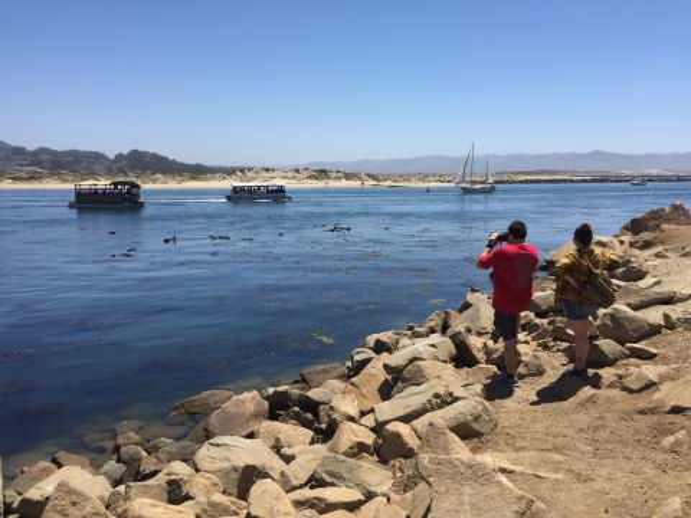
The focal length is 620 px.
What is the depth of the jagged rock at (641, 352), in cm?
693.0
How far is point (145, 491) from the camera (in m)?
5.297
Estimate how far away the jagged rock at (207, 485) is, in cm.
550.0
